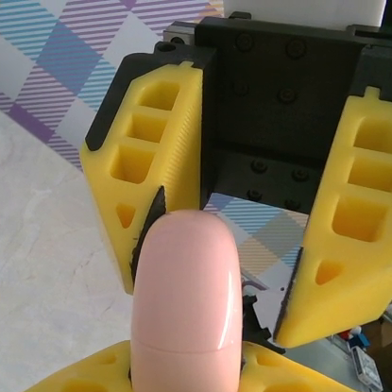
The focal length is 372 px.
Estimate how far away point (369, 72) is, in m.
0.098
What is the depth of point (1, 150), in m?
0.566
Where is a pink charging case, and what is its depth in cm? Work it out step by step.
Location: (188, 302)
Edges: (131, 327), (242, 327)
Span in the image = 242 - 131 = 111 px
Physical span ≈ 1.9 cm
Depth = focal length · physical span / span in the image = 372 · 1.9 / 111 = 6.4 cm
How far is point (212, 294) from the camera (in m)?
0.061
